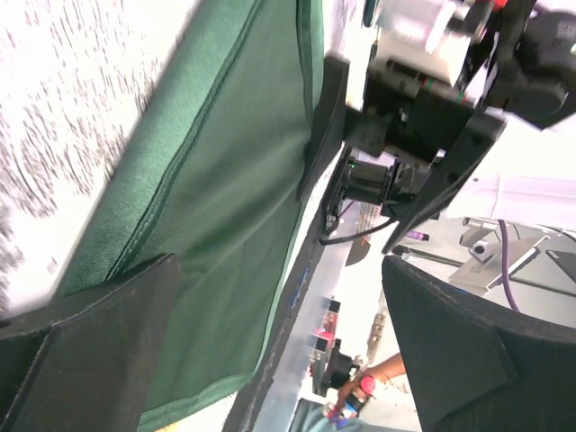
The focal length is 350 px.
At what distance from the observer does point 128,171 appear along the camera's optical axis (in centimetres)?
11.7

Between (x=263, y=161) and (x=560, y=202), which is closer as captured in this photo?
(x=263, y=161)

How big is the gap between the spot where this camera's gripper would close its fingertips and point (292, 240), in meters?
0.196

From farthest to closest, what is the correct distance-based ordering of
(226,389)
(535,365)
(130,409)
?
(226,389) > (130,409) > (535,365)

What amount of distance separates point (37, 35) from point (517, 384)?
0.125m

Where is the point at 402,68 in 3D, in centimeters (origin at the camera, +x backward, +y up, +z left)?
(-25.2, 10.8, -8.7)

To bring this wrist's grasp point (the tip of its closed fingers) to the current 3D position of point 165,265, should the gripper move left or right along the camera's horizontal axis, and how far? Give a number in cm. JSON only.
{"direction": "left", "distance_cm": 4.4}

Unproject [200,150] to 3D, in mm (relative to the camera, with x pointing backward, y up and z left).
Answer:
(-152, 29, 35)

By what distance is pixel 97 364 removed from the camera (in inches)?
3.44

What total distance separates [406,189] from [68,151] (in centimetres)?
44.6

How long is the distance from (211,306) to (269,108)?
12.2 cm

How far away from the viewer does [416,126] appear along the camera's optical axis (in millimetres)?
268

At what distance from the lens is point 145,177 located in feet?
0.408

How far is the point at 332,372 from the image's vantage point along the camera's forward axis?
1.096 metres

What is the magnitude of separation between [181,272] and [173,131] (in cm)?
6.3

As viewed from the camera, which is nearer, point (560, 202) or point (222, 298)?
point (222, 298)

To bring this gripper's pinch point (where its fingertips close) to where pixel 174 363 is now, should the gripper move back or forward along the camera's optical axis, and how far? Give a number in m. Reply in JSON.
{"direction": "forward", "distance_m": 0.032}

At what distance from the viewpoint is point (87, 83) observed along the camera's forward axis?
95 millimetres

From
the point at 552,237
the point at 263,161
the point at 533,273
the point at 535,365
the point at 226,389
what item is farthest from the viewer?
the point at 533,273

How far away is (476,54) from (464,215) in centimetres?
24.4

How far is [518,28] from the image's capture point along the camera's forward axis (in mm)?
257

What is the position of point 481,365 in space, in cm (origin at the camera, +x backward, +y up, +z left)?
(-7.6, -3.2, -4.4)

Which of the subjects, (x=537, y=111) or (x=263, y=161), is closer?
(x=263, y=161)

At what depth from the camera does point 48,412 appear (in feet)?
0.232

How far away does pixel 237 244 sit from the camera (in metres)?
0.215

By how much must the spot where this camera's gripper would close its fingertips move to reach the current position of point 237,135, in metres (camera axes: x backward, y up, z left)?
(-0.031, 0.061, 0.021)
